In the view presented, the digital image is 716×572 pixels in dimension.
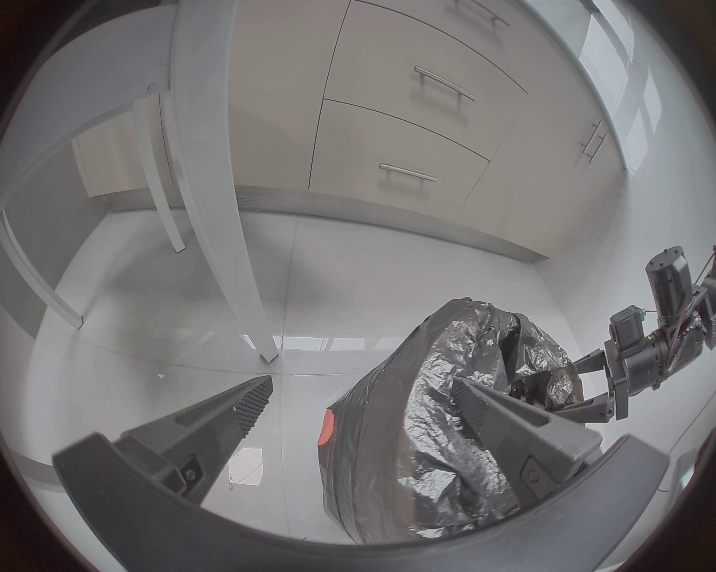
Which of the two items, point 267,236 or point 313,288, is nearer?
point 313,288

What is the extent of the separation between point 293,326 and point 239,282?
0.229 m

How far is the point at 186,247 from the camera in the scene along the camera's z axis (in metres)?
0.387

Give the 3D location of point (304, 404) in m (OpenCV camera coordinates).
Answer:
(-0.089, 0.194, 0.280)

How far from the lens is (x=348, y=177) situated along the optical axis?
17.47 inches

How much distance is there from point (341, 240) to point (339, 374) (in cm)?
36.7

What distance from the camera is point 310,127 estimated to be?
334 mm

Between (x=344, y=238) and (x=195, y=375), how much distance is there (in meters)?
0.487

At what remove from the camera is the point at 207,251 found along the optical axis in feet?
0.352

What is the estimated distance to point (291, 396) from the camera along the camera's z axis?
0.282 metres

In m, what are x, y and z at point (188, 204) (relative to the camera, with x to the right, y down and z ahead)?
(-0.097, -0.047, 0.082)

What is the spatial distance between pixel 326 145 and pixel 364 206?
9.44 inches

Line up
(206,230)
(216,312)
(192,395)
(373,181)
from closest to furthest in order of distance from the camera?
(206,230)
(192,395)
(216,312)
(373,181)

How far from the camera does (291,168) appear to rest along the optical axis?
0.404 metres

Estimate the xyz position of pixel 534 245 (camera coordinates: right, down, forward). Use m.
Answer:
(0.847, -0.201, 0.714)

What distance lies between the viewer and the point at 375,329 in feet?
1.327

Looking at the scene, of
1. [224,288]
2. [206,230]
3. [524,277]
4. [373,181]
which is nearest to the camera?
[206,230]

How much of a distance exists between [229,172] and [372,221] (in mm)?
588

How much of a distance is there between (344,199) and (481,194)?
1.404 ft

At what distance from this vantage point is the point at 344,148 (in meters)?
0.382

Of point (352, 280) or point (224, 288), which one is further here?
point (352, 280)

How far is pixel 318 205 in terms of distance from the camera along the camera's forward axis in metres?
0.564
